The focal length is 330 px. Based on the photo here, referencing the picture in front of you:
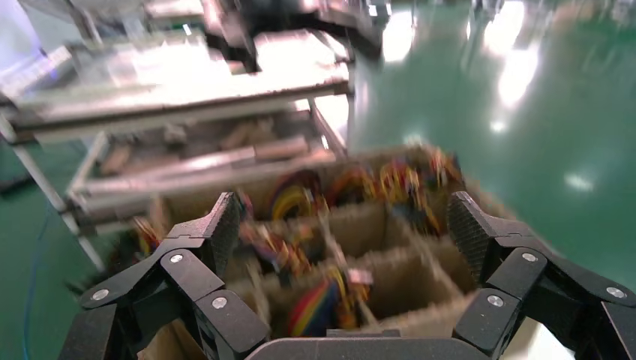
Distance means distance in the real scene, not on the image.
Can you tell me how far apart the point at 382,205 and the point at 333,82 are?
777 millimetres

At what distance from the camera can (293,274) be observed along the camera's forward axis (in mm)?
337

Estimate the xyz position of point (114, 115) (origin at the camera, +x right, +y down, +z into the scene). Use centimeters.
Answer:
(-62.4, -20.5, 98.4)

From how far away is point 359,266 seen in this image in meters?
0.344

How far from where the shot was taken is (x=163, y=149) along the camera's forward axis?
1483mm

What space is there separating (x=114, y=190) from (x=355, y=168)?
1123 mm

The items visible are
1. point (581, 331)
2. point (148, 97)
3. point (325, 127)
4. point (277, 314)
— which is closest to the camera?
point (581, 331)

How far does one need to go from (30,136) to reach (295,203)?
38.30 inches

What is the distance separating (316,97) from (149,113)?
0.534m

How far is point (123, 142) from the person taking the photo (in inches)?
60.92

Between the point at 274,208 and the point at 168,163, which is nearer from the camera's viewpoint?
the point at 274,208

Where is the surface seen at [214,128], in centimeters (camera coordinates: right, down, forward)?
(-52.6, -27.4, 163.0)

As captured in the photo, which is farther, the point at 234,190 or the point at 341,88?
the point at 341,88

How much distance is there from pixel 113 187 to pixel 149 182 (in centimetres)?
12.7

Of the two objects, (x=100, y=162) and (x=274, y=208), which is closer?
(x=274, y=208)

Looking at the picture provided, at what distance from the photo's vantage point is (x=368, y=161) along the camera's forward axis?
479 mm

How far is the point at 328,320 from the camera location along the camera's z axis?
30.5 cm

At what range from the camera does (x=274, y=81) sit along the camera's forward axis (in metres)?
1.106

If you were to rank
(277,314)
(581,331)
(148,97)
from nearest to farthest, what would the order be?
(581,331) < (277,314) < (148,97)

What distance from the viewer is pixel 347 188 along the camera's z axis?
1.505 ft

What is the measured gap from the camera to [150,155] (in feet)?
4.745

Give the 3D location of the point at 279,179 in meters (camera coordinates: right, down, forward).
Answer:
(-0.057, -0.006, 0.461)

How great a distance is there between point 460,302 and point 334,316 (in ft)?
0.380
